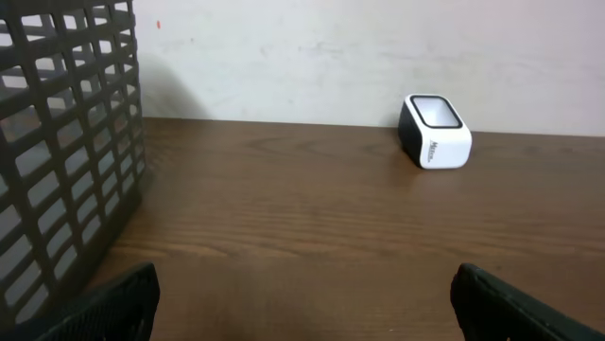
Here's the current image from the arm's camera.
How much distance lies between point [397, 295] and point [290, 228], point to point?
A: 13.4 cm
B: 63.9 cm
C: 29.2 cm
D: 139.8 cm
A
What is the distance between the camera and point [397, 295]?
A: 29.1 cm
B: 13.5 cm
A
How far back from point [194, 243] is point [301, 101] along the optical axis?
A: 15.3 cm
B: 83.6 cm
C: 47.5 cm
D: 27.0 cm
D
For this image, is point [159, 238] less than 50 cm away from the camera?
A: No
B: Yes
B
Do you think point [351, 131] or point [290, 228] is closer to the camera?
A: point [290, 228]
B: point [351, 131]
A
